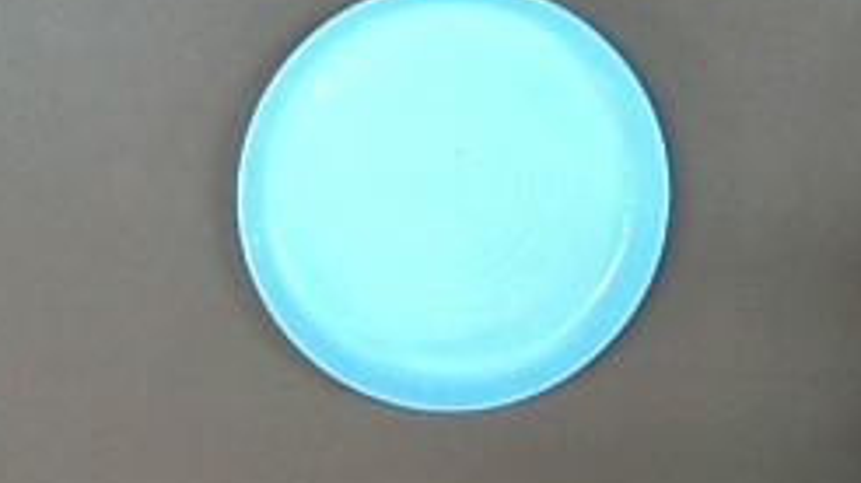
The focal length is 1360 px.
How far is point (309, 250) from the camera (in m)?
0.60
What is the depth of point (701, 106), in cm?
59.0
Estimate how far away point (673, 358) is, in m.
0.61
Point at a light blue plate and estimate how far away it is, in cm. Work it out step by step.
Pixel: (449, 180)
Endpoints: (239, 194), (666, 194)
Size in pixels = 666 - 239 = 427 px
Real size ~ 18.4 cm
Distance from the camera = focal length * real size / size in pixels = 1360 * 18.4 / 427 = 58.6 cm
